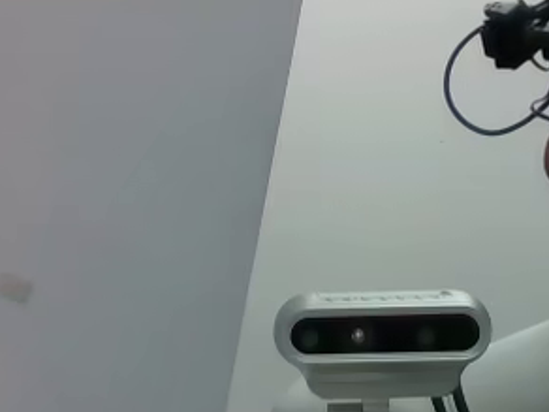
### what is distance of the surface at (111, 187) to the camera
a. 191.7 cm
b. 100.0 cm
b.

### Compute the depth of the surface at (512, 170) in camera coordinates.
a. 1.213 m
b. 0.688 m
a.

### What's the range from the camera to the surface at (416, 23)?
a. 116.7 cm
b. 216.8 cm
a.

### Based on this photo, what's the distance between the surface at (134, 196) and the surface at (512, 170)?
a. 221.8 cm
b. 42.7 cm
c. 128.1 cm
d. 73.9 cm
b.

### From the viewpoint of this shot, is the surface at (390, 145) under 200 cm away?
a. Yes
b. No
a.

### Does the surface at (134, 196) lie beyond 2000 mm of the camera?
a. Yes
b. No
b.

